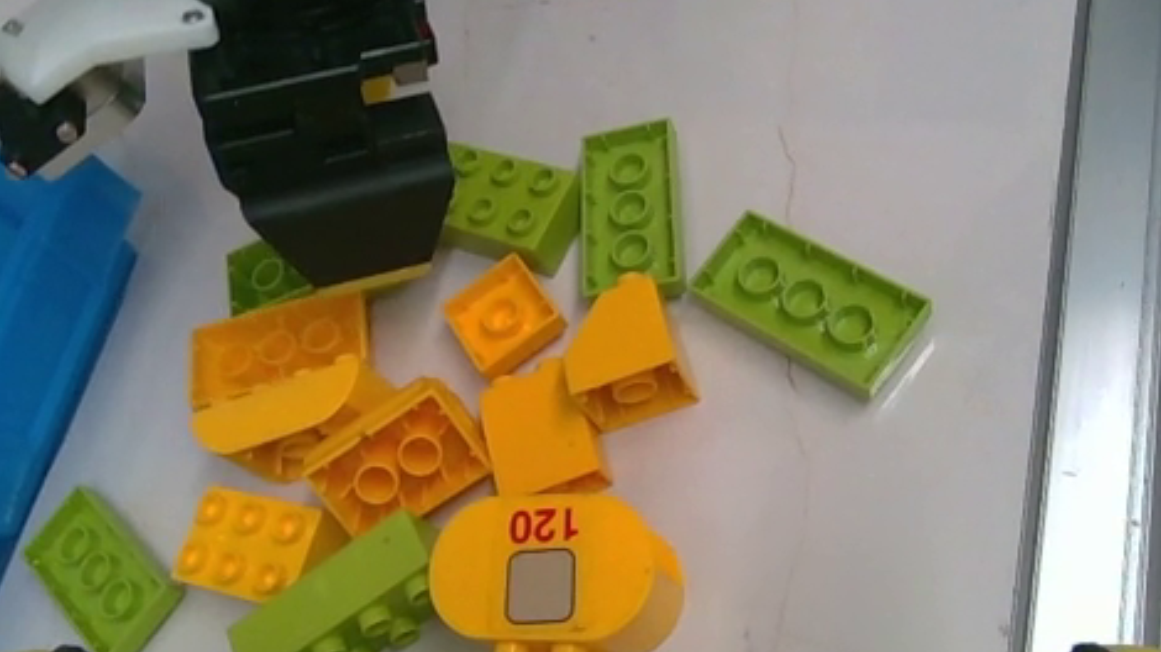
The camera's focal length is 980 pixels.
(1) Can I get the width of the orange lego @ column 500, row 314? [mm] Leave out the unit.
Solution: 32
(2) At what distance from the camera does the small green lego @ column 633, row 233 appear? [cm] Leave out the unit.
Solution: 31.5
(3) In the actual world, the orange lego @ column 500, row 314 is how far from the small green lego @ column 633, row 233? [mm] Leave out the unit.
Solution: 51
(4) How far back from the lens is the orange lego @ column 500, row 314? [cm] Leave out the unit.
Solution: 32.3
